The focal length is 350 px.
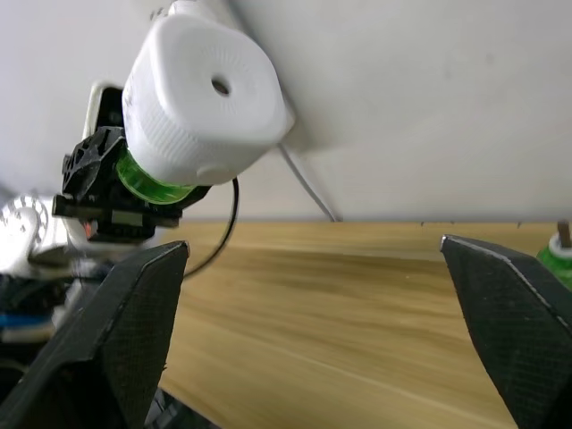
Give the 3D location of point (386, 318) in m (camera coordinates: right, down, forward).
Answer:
(0.104, 0.111, 0.361)

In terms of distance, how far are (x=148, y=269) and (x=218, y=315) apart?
0.45m

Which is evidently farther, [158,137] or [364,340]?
[364,340]

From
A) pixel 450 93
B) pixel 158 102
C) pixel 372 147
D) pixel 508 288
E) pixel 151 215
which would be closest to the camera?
pixel 508 288

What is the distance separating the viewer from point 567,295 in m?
0.07

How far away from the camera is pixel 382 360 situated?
0.33 m

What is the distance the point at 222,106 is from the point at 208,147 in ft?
0.05

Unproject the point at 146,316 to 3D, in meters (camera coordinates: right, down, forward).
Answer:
(-0.029, 0.022, 0.071)

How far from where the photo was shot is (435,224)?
413mm

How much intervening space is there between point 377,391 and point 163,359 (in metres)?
0.29

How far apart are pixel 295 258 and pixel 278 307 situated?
0.260ft

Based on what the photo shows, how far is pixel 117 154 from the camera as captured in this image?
0.17 meters

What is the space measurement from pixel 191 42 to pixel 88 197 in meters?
0.12

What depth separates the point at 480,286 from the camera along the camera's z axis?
8.3 centimetres

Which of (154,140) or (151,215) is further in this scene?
(151,215)

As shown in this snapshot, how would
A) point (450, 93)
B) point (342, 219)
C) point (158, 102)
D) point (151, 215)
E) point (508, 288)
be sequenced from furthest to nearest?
point (342, 219), point (450, 93), point (151, 215), point (158, 102), point (508, 288)

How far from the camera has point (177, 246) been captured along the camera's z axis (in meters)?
0.09

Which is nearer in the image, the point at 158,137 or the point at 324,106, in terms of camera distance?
the point at 158,137

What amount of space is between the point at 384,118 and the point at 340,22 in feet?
0.32

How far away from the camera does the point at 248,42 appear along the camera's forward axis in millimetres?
124

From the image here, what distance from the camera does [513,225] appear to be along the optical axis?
35.6 centimetres

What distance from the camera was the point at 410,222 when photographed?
436 mm

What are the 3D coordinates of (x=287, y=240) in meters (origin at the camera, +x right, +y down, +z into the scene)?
(0.002, 0.044, 0.534)
